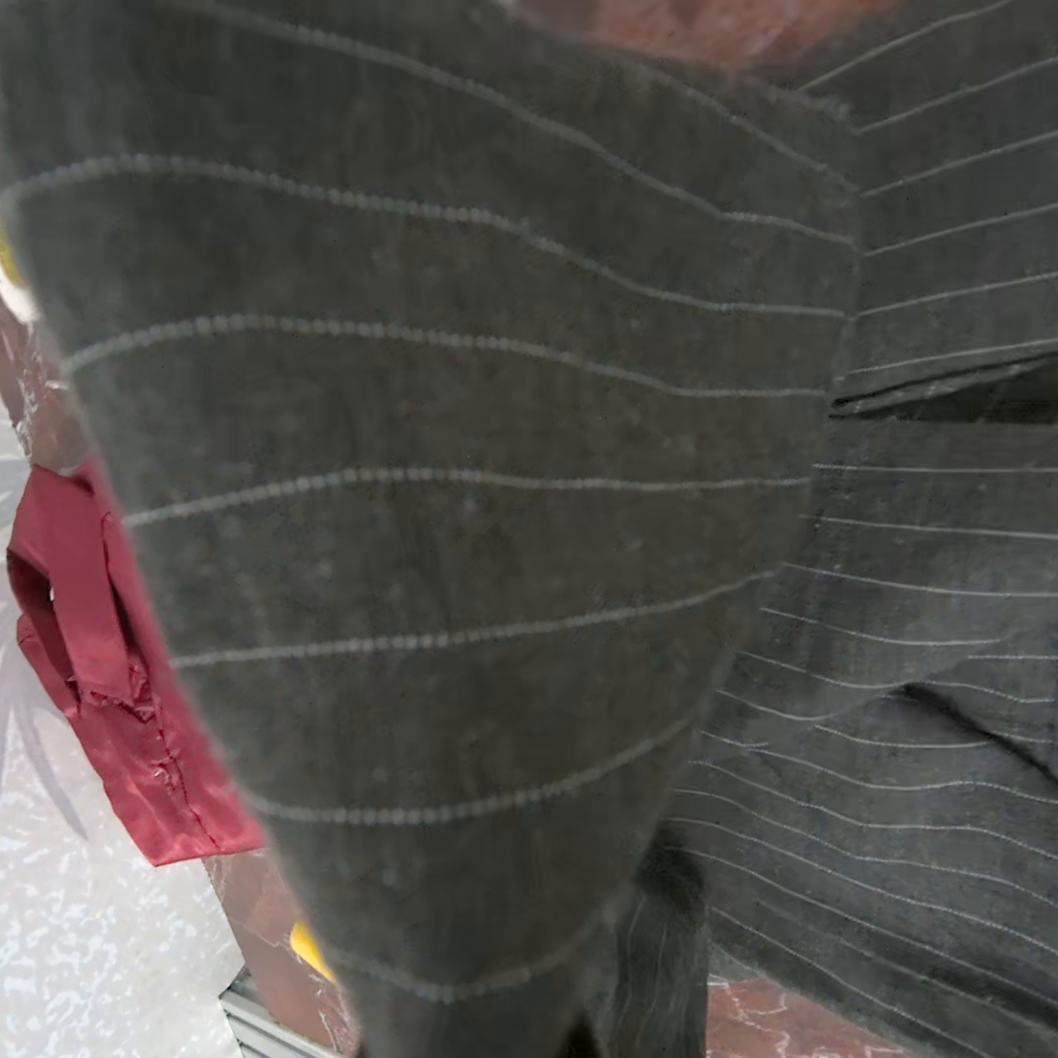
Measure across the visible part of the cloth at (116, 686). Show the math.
Actual size ≈ 25.3 cm
Endpoints: (27, 483), (192, 858)
Size in pixels = √((192 - 27)² + (858 - 483)²) = 410 px
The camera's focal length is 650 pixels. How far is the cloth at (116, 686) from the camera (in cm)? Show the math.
Distance = focal length · actual size / size in pixels = 650 · 25.3 / 410 = 40.1 cm
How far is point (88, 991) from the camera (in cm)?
51.6
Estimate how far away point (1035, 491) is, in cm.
13.0
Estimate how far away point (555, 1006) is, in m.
0.068
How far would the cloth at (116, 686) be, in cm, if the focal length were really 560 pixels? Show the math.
Distance = focal length · actual size / size in pixels = 560 · 25.3 / 410 = 34.6 cm
